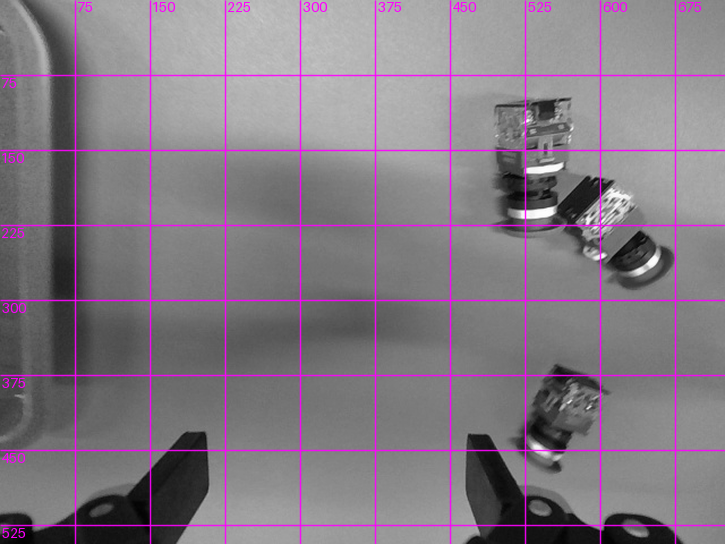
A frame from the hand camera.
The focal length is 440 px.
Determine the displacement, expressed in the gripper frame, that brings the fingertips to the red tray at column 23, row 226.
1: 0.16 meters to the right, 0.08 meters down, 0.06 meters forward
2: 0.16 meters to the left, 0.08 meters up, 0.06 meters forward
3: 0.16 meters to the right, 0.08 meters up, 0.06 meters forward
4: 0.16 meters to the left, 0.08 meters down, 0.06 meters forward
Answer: 2
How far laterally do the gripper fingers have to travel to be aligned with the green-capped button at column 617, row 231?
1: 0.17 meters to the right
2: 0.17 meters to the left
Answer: 1
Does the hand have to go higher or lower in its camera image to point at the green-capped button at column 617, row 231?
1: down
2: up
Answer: 2
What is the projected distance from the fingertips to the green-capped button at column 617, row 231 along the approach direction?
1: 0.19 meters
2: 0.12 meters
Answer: 2
